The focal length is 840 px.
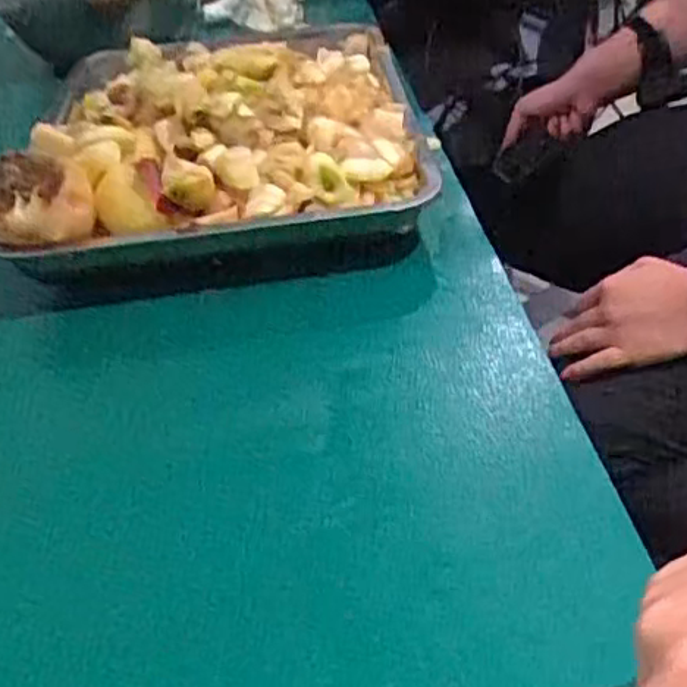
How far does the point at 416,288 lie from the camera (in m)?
0.609

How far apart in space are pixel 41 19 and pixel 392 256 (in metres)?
0.661

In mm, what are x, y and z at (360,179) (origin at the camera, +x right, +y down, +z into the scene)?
(13, -120, 627)

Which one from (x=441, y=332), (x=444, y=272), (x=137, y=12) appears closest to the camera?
(x=441, y=332)

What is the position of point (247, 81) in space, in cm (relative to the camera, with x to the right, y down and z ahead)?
(-7.6, -20.8, 68.9)

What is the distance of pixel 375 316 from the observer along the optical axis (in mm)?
584

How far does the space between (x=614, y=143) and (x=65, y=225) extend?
2.399ft

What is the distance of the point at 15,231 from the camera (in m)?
0.604

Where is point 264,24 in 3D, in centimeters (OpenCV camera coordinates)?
(-10.4, -42.8, 116.5)

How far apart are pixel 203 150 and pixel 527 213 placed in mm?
588

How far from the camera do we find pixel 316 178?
0.631 metres

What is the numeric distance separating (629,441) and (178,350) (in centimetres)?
41.6

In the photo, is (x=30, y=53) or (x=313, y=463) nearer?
(x=313, y=463)

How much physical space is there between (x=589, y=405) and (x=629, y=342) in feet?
0.239

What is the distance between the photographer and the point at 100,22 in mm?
1060

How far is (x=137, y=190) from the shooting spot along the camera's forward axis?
628 millimetres

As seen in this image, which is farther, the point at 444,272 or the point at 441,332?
the point at 444,272

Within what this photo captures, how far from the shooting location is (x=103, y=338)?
0.627 metres

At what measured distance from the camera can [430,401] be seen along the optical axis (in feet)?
1.723

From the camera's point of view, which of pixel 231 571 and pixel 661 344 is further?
pixel 661 344

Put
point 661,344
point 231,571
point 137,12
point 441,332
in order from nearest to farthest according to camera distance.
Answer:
point 231,571 → point 441,332 → point 661,344 → point 137,12

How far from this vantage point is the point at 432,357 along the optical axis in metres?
0.550

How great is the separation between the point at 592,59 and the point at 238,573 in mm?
872
